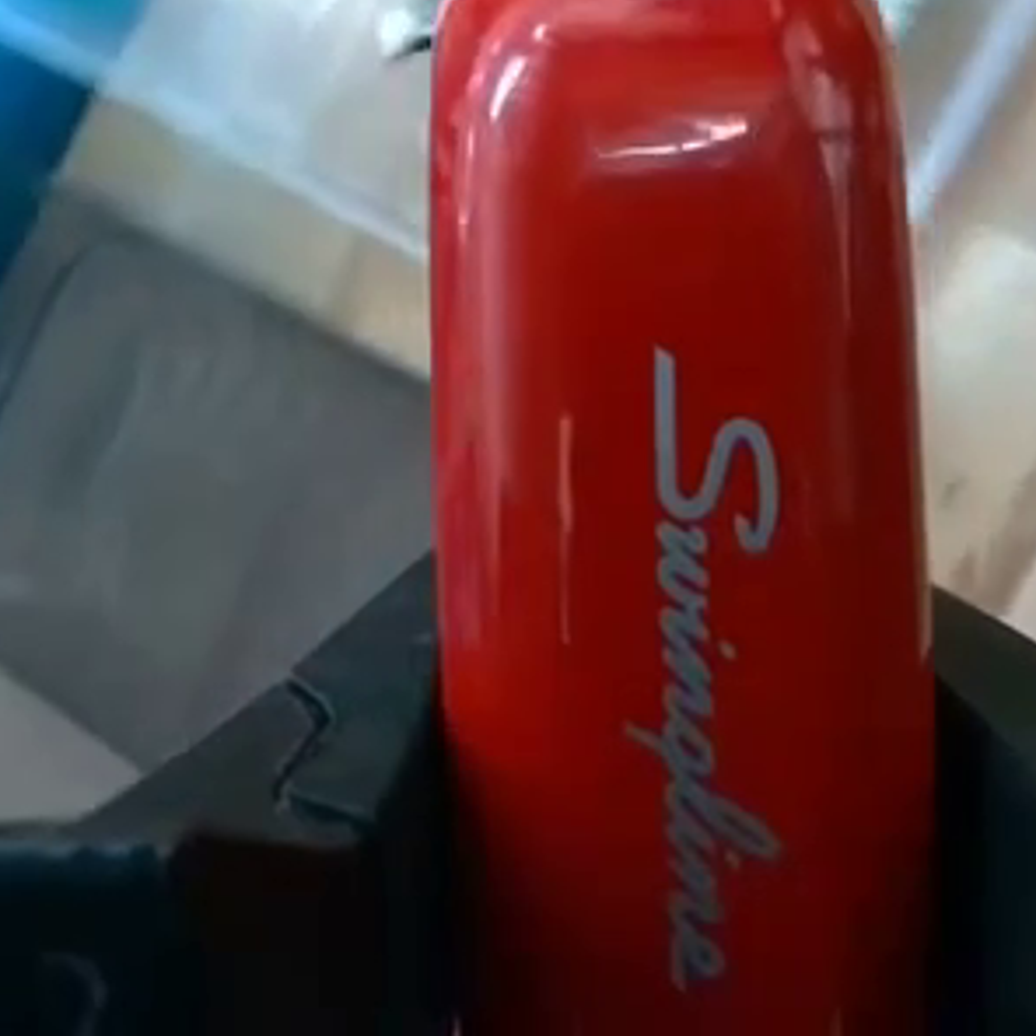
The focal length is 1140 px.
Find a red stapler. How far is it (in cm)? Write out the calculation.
Position in the image: (684, 439)
Opposite edges: (434, 480), (917, 476)
Apparent span = √((917 - 434)² + (480 - 476)²) = 483 px
True span ≈ 2.8 cm
Depth = focal length · true span / apparent span = 1140 · 2.8 / 483 = 6.6 cm
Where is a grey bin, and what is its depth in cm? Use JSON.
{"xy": [89, 477], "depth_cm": 29.9}
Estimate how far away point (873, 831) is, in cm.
6.5
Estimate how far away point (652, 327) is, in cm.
6.3
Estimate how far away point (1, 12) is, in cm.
24.1
